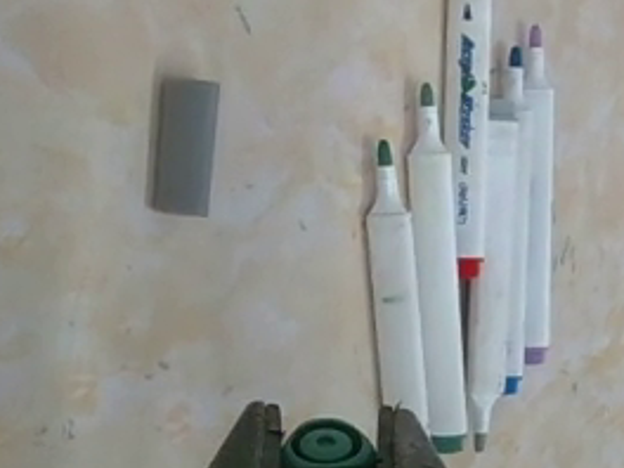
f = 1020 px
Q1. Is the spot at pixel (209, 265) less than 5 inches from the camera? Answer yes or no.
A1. no

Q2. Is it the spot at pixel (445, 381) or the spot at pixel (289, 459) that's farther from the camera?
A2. spot at pixel (445, 381)

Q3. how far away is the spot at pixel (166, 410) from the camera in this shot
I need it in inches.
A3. 9.4

